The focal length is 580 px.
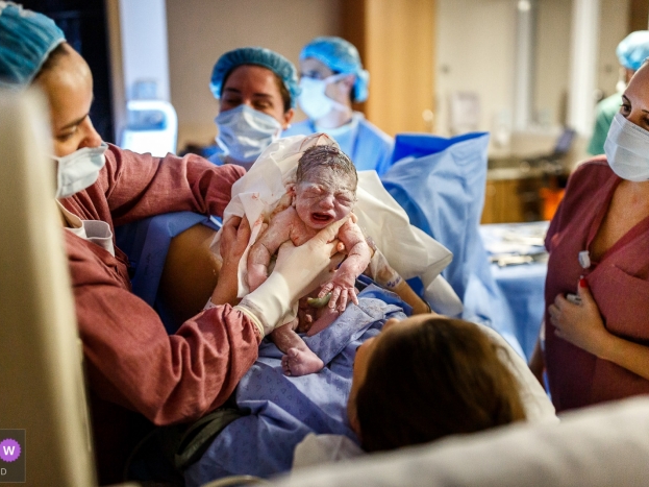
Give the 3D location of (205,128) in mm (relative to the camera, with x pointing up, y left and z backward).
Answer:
(785, 814, -3980)

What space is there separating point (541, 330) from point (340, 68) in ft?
5.26

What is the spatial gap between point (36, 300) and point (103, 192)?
675mm

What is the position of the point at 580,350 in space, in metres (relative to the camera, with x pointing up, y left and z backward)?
(-0.27, -0.63, -1.45)

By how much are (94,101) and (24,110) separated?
488mm

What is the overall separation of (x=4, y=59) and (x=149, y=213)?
1.89 ft

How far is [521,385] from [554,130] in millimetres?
4203

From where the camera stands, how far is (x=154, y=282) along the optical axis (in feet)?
4.25

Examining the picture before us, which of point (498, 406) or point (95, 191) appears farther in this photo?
point (95, 191)

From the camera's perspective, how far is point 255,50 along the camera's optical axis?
72.8 inches

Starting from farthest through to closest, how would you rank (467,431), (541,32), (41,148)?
(541,32) > (467,431) > (41,148)

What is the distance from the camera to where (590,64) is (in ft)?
14.0

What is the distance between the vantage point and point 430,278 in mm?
1408

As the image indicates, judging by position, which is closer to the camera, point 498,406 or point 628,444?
point 628,444

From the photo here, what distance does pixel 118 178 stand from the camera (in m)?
1.30

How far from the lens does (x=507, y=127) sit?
16.7 ft

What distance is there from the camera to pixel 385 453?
33.1 inches

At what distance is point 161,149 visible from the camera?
2.02 meters

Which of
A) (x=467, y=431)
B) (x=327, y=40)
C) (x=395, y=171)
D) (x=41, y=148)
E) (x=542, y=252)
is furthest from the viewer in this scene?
(x=327, y=40)

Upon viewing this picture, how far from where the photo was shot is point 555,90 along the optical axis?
4.82 metres

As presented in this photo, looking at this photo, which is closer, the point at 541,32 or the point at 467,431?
the point at 467,431

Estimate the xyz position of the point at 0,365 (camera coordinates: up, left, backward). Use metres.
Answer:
(-0.13, 0.35, -0.63)

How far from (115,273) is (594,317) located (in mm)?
1060
